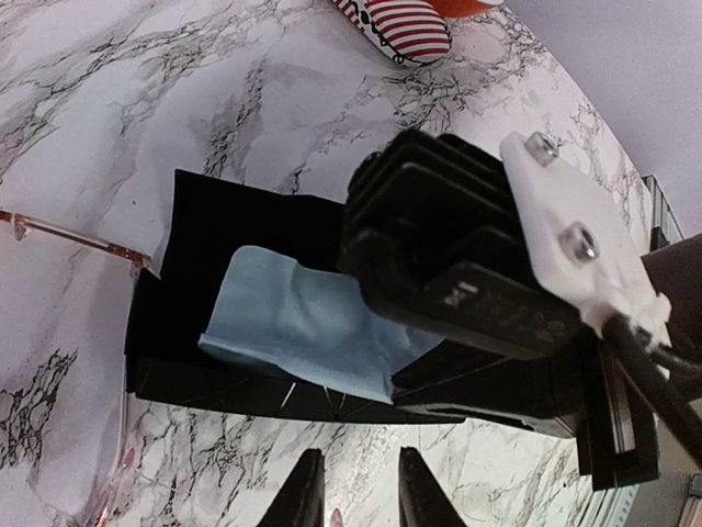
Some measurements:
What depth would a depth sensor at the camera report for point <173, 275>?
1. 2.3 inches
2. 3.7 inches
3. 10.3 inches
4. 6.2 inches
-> 4. 6.2 inches
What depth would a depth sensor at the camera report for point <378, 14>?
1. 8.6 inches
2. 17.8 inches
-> 1. 8.6 inches
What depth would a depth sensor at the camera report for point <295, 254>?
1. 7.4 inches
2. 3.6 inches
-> 1. 7.4 inches
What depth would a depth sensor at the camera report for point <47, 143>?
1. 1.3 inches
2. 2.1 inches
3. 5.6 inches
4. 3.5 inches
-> 3. 5.6 inches
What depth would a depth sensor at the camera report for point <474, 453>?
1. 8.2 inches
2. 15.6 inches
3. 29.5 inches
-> 1. 8.2 inches
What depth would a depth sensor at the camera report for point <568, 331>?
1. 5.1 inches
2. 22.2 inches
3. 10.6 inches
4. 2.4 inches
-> 4. 2.4 inches
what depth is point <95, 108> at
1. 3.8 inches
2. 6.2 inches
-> 2. 6.2 inches
